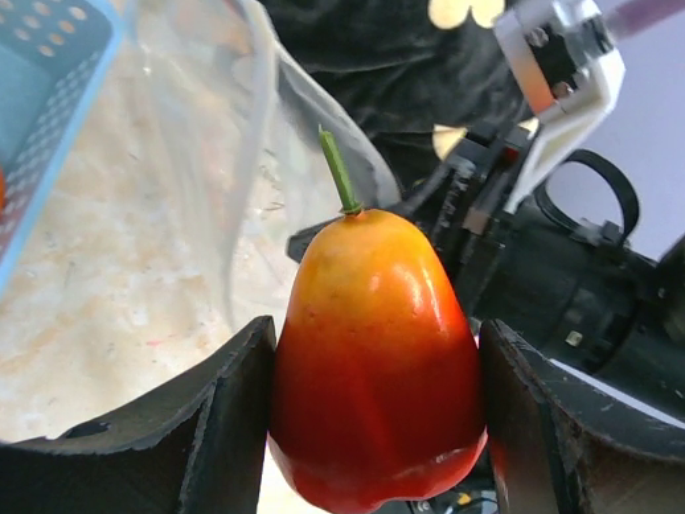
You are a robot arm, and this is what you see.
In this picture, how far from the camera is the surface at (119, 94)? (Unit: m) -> 0.404 m
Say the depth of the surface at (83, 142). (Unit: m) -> 0.378 m
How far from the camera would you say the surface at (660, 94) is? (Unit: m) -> 0.657 m
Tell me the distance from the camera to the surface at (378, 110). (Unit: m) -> 0.514 m
